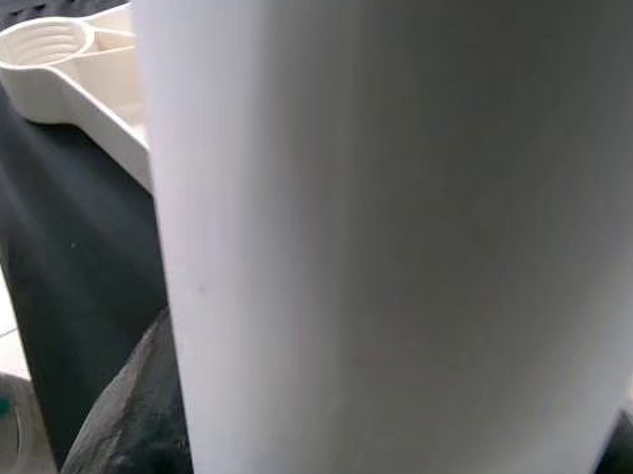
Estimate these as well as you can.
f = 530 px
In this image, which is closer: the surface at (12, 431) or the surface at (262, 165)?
the surface at (262, 165)
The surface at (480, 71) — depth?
~3.9 cm
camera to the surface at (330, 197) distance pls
~4.5 cm
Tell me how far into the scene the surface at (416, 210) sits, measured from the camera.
~4.4 cm
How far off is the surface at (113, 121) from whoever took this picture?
~25.0 cm
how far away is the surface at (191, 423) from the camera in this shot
~6.0 cm
